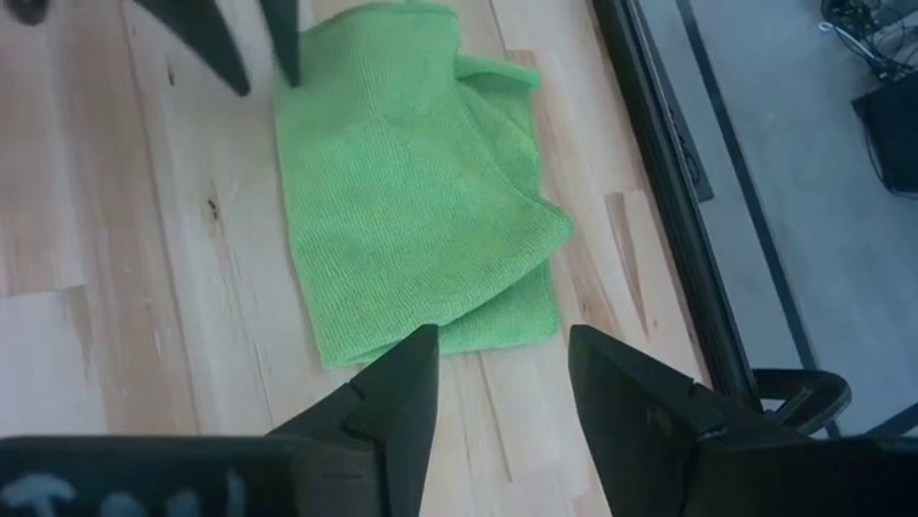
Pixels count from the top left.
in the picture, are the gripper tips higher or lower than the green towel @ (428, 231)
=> lower
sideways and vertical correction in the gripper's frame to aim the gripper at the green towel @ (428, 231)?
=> 0.030 metres to the left, 0.022 metres down
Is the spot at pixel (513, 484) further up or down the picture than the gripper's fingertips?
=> down
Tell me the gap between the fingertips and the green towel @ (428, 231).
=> about 0.162 metres
